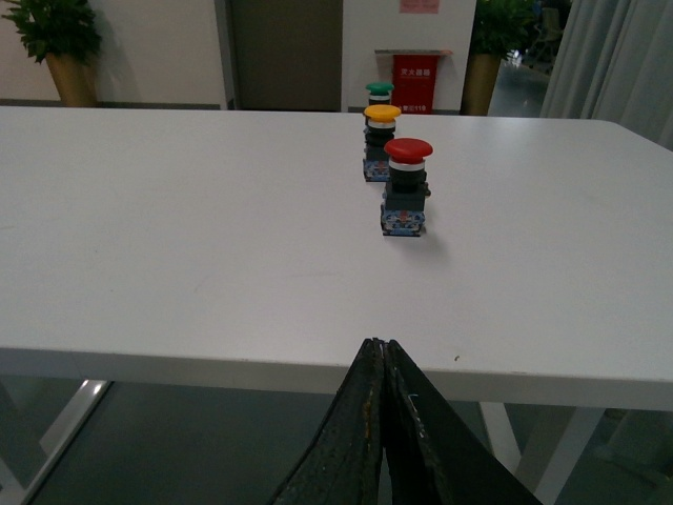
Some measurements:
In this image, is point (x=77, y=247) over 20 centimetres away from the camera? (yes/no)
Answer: Yes.
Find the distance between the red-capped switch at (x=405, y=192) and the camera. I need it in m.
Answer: Maybe 0.341 metres.
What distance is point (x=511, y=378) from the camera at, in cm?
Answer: The camera is 23.9 centimetres from point (x=511, y=378).
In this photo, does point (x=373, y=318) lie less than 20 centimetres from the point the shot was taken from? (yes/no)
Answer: No.
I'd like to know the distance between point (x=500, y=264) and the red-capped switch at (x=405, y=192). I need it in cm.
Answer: Around 9.5 centimetres.
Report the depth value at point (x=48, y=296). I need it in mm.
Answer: It's roughly 294 millimetres from the lens.
